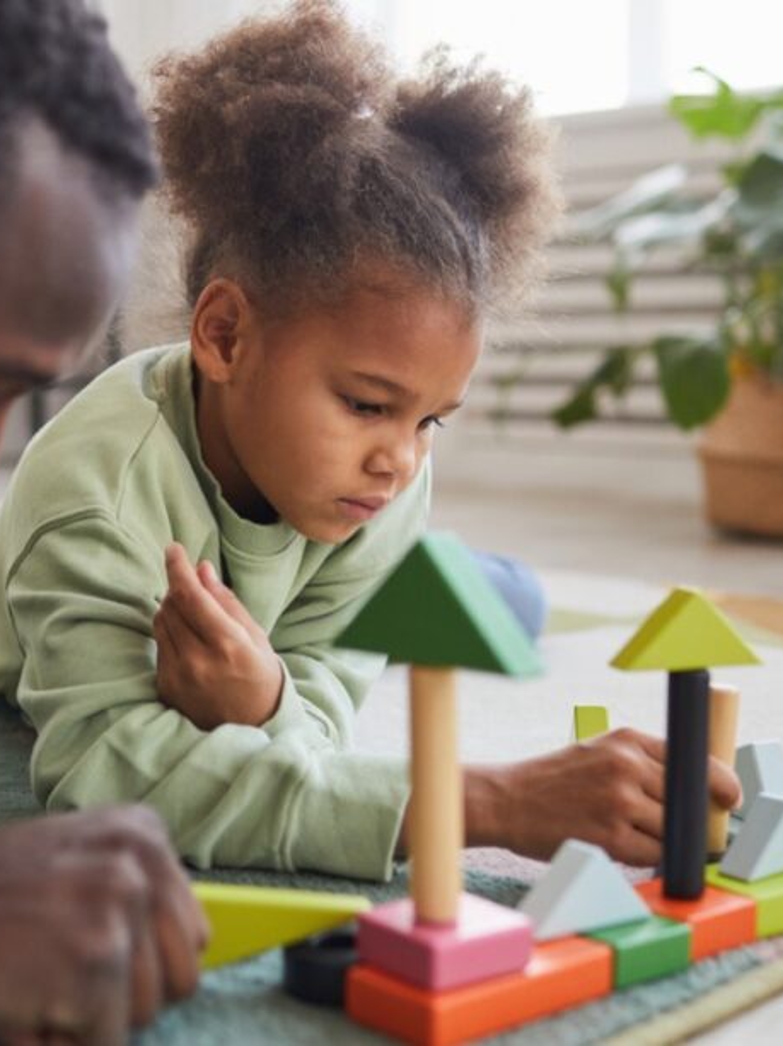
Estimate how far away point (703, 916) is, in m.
0.86
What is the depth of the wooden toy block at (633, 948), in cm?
81.1
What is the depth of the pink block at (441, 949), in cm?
75.4
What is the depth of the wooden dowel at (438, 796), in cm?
73.2
